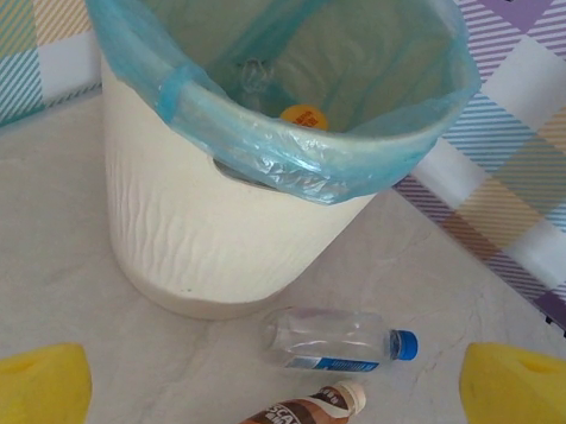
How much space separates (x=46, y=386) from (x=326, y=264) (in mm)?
500

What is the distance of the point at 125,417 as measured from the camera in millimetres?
404

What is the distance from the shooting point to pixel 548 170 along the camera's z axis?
602 mm

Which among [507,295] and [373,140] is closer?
[373,140]

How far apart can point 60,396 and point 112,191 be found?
0.331 m

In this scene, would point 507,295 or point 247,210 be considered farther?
point 507,295

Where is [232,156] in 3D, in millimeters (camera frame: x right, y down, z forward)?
(-27, -30, 248)

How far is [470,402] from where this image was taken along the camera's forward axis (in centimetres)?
9.3

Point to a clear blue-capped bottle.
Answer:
(338, 339)

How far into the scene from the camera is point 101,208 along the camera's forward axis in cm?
51.0

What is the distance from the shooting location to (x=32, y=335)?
415 mm

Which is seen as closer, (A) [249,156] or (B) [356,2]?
(A) [249,156]

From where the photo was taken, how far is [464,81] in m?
0.315

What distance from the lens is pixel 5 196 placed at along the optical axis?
481 millimetres

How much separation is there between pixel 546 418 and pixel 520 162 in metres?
0.623

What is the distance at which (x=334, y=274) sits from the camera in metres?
0.563

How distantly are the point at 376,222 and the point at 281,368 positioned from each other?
24.9 centimetres

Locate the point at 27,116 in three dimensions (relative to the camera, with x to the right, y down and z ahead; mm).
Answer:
(-315, -117, 561)
